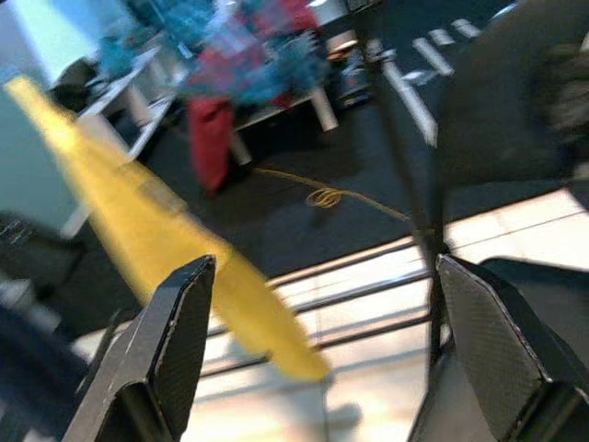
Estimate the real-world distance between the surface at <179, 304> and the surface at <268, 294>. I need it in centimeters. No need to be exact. 57 cm
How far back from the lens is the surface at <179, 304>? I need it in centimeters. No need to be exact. 8 cm
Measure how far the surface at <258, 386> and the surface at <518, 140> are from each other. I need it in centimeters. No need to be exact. 78 cm
